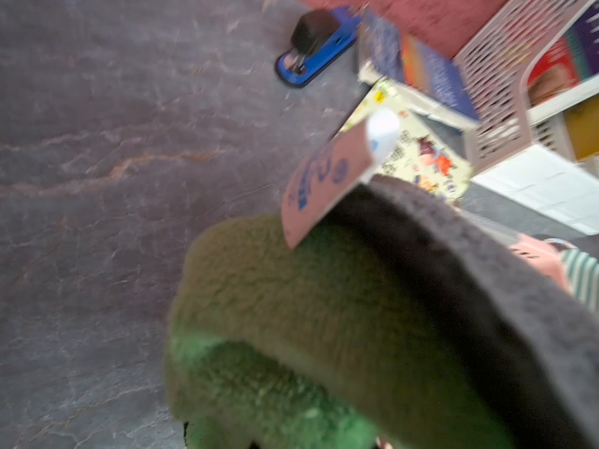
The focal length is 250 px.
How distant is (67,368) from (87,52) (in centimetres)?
23.2

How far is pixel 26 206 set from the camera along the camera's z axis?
7.05 inches

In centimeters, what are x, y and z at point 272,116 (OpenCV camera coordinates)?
(-2.8, -10.9, 27.2)

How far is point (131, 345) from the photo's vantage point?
176 millimetres

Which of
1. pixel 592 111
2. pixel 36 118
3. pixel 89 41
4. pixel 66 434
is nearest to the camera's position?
pixel 66 434

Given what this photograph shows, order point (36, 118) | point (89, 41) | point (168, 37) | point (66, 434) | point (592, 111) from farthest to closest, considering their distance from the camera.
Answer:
1. point (592, 111)
2. point (168, 37)
3. point (89, 41)
4. point (36, 118)
5. point (66, 434)

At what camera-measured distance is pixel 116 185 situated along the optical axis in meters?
0.201

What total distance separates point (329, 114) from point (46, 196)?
26.4 centimetres

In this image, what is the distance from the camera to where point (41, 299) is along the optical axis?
168 millimetres

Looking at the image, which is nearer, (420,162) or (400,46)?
(420,162)

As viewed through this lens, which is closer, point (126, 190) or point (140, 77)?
point (126, 190)

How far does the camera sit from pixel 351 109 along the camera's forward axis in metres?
0.318

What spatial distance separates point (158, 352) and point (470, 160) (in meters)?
0.442

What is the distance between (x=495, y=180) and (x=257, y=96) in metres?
0.352

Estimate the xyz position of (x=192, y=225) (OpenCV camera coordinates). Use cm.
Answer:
(-8.7, 0.1, 21.2)

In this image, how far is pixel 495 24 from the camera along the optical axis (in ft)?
1.265

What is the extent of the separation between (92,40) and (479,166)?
0.466 meters

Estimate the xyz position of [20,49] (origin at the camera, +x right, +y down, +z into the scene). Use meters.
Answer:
(-0.215, -0.127, 0.206)

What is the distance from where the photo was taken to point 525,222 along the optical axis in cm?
38.8

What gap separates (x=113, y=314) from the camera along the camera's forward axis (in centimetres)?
17.8

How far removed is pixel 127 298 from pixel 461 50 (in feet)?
1.974

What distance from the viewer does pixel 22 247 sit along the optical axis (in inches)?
6.78

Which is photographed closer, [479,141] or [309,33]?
[309,33]
